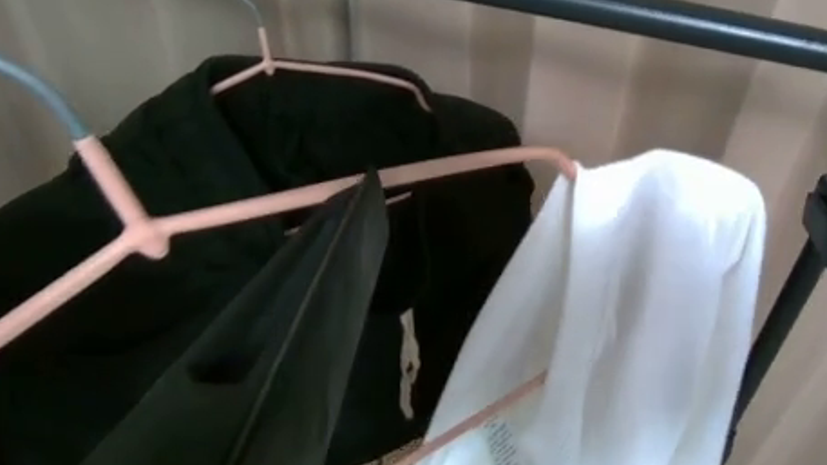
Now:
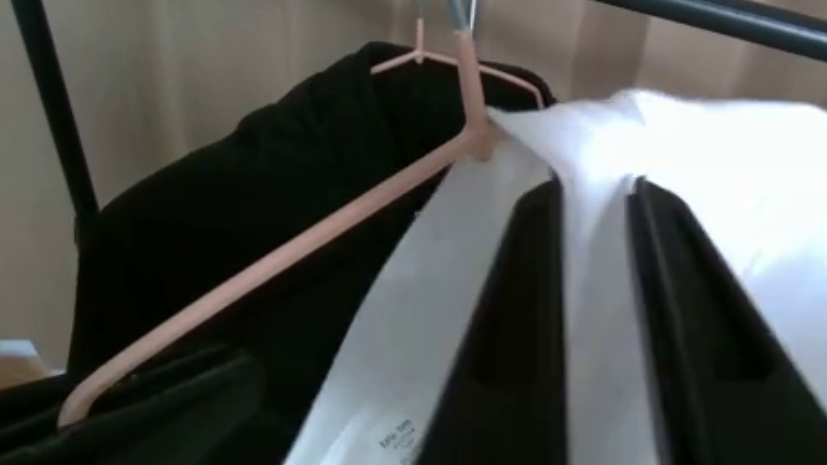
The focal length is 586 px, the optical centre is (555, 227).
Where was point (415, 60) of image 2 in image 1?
[265, 72]
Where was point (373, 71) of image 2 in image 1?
[215, 90]
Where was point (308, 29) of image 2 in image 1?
[184, 34]
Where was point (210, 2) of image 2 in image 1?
[70, 12]
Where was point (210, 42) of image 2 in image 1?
[79, 55]
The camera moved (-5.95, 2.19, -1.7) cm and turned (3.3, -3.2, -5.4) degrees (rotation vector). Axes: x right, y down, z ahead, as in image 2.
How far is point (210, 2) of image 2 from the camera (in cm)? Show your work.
Same point in image 1: (70, 12)
Lens distortion: too large to triangulate
Estimated depth ≈ 67.2 cm
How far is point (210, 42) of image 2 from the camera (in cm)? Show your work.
Same point in image 1: (79, 55)
Lens distortion: too large to triangulate
Estimated depth ≈ 70.3 cm
